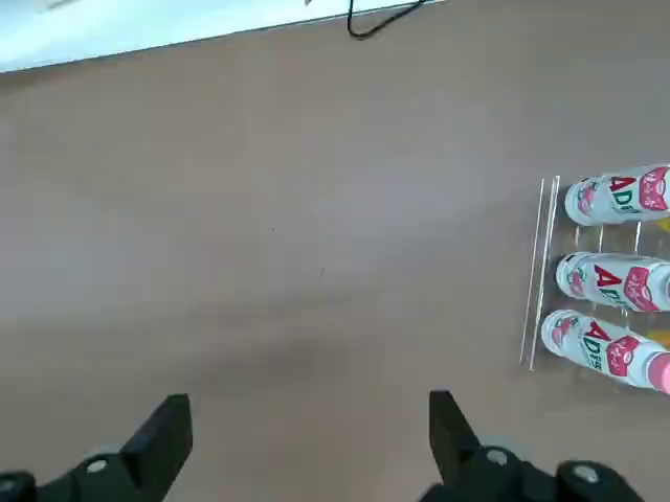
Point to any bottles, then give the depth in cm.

(618,281), 49.1cm

